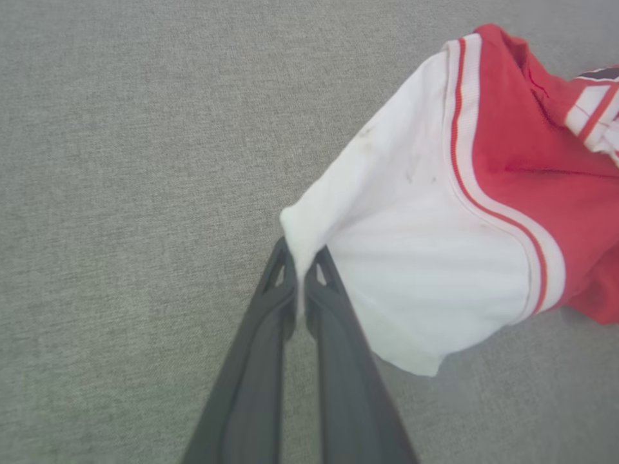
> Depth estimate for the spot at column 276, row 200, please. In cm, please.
That's 17.0 centimetres.
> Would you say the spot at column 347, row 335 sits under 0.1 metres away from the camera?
Yes
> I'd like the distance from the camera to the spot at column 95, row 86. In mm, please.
Around 184 millimetres.
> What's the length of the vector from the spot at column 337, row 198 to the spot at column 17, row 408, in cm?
Roughly 15.8 centimetres.
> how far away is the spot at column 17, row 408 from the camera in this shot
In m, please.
Its depth is about 0.126 metres.
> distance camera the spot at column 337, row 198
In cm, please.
9.9 centimetres, roughly.
